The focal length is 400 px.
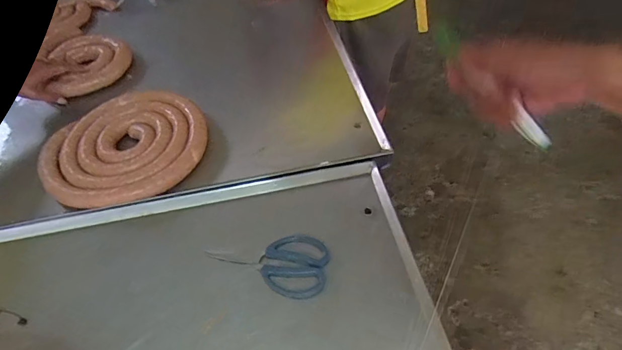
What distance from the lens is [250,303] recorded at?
57.6 cm

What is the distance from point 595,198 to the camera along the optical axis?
1599mm

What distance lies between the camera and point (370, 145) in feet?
2.516

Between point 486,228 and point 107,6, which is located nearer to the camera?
point 107,6

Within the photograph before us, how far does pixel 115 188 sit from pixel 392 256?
0.472m

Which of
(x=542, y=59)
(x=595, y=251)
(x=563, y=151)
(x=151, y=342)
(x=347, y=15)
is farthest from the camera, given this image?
(x=563, y=151)

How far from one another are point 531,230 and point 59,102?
160.5 centimetres

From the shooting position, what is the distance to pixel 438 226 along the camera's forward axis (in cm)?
158.7

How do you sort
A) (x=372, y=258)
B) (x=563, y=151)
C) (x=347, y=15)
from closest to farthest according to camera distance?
(x=372, y=258) → (x=347, y=15) → (x=563, y=151)

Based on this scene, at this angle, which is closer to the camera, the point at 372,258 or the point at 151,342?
the point at 151,342

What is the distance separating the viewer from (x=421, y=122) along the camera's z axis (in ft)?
6.323

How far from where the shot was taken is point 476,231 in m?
1.549

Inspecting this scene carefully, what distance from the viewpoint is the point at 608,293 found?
1.367m

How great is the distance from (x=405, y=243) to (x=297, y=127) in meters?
0.366

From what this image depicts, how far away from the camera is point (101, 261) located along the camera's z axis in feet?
2.003

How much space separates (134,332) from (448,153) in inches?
62.49

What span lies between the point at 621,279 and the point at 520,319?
1.308 ft

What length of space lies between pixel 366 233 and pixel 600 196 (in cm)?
142.6

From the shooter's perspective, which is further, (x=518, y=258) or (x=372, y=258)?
(x=518, y=258)

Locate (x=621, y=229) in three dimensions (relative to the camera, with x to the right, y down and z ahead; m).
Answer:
(1.180, 0.207, 1.515)

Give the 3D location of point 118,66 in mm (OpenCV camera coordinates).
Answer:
(-442, -250, 916)

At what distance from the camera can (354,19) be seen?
1064 millimetres

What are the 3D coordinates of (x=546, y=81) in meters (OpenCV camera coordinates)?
(0.238, -0.095, 0.403)
